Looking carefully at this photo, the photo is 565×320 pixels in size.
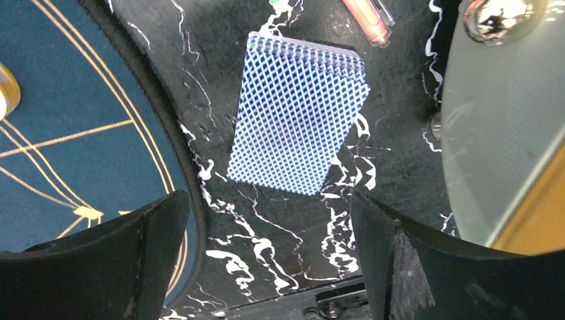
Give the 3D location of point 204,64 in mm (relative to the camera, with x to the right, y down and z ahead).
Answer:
(-45, -56, 165)

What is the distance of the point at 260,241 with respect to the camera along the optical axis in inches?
10.72

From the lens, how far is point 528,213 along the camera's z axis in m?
0.11

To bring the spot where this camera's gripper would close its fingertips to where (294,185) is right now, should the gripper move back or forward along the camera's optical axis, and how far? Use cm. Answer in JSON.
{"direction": "forward", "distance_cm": 5.0}

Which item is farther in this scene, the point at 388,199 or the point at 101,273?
the point at 388,199

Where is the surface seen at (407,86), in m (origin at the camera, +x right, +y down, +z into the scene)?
(0.078, -0.048, 0.179)

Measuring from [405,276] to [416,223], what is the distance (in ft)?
0.07

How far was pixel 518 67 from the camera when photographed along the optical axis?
103 mm

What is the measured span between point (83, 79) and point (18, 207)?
13.2 centimetres

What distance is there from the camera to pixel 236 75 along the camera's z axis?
169 millimetres

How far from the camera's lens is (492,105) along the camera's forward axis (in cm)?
11.7

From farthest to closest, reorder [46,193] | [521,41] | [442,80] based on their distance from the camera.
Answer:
[46,193], [442,80], [521,41]

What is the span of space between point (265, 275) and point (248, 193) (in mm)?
125

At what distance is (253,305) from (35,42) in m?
0.33

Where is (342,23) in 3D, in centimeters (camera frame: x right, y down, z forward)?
(3.2, -7.5, 15.4)

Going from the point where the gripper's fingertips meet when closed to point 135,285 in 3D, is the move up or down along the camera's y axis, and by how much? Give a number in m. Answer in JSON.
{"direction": "down", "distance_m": 0.023}

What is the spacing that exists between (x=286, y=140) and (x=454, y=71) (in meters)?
0.09

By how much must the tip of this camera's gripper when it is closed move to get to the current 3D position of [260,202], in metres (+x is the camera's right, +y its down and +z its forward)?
(-0.011, 0.015, 0.090)

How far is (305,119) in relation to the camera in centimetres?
16.4

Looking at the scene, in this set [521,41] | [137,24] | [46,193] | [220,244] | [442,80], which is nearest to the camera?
[521,41]

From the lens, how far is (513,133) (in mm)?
107

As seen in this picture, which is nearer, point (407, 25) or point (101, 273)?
point (101, 273)

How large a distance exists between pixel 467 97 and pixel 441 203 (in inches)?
5.74

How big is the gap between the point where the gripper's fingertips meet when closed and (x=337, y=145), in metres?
0.06

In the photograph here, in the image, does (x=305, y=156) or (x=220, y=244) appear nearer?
(x=305, y=156)

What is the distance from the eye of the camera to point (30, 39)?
0.15 metres

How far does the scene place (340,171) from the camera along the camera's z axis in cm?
22.2
